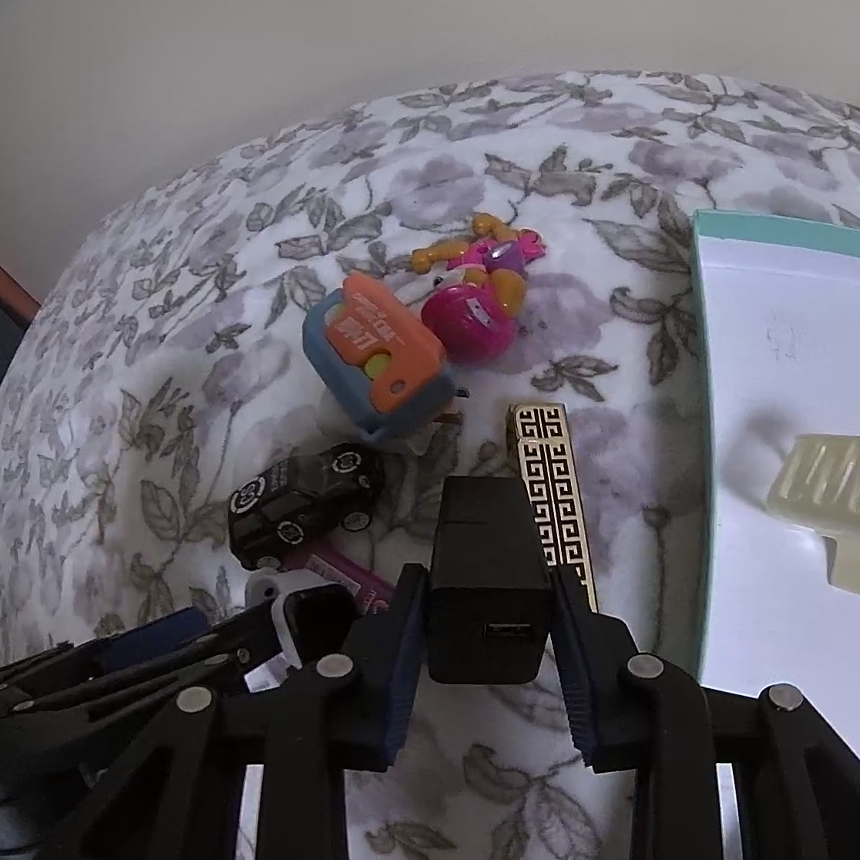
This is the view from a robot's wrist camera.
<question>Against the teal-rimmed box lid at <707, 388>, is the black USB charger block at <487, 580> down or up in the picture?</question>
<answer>down</answer>
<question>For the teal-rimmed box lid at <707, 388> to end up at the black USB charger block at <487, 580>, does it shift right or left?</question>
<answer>left</answer>
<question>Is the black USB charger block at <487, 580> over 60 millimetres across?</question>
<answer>no</answer>
